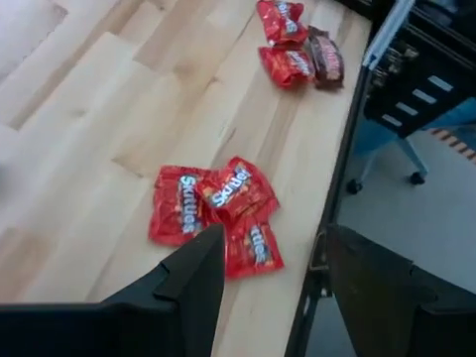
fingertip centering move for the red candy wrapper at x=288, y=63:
4.1 cm right; 5.7 cm up
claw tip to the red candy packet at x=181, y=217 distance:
21.8 cm
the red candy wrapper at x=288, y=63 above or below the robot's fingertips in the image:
above
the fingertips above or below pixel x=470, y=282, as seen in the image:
above
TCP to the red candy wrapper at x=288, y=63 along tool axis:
35.0 cm
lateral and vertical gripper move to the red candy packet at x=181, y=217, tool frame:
7.5 cm left; 8.5 cm down
